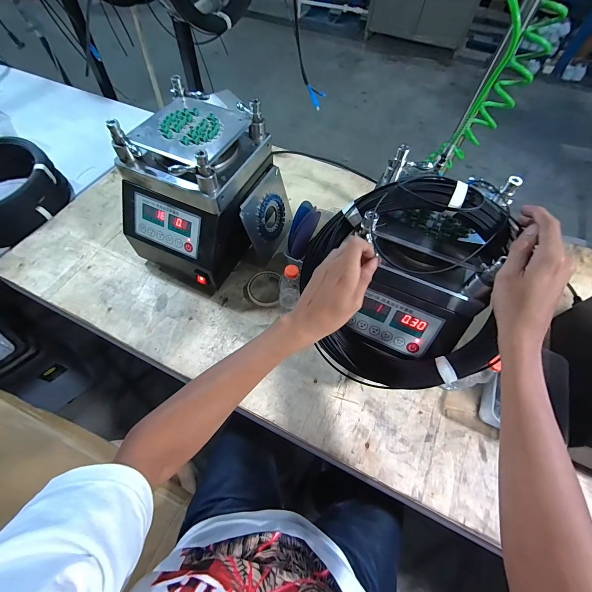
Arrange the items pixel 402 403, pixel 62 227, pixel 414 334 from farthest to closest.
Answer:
pixel 62 227 → pixel 402 403 → pixel 414 334

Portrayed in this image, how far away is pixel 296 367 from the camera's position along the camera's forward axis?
23.30 inches

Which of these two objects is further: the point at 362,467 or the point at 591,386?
the point at 591,386

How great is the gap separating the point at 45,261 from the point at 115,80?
1.658 meters

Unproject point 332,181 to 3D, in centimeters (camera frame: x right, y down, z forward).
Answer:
(11.0, -34.7, 88.1)

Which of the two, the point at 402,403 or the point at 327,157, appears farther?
the point at 327,157

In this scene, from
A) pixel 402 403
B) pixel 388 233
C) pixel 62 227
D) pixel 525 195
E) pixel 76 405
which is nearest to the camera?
pixel 388 233

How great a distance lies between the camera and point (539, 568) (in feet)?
0.852

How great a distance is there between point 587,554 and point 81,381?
1.569m

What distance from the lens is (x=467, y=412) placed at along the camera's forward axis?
21.69 inches

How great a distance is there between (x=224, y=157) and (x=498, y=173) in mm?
2281

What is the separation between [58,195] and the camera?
78.2 cm

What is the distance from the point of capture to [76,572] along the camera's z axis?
20.2 cm

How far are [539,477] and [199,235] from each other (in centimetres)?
58.4

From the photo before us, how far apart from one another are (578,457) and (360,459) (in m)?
0.401

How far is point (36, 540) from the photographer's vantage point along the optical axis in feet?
0.698

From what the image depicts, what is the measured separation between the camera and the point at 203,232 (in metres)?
0.553

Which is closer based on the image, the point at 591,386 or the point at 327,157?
the point at 591,386

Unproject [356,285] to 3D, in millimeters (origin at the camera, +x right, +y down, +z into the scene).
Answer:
(75, -14, 361)

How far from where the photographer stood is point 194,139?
50.9cm

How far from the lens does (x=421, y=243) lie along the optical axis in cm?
42.0

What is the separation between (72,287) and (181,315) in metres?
0.270

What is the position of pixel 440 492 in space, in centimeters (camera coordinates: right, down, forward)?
(24.3, 33.0, 48.9)
